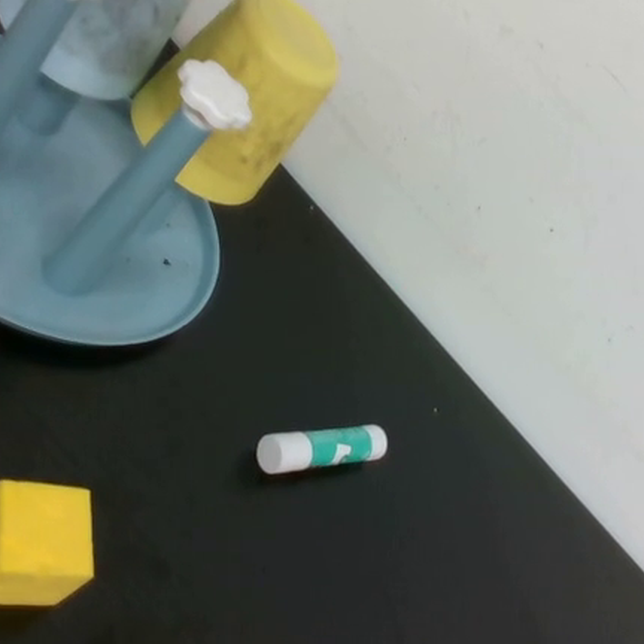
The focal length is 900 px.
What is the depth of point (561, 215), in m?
0.537
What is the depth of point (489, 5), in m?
0.500
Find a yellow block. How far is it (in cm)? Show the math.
Pixel: (27, 532)
Endpoints: (26, 604), (30, 483)
Size in pixels = sqrt((30 - 26)^2 + (604 - 483)^2) = 121 px
Actual size ≈ 4.4 cm
Distance from the camera = focal length * actual size / size in pixels = 900 * 4.4 / 121 = 32.7 cm
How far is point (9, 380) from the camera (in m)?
0.373
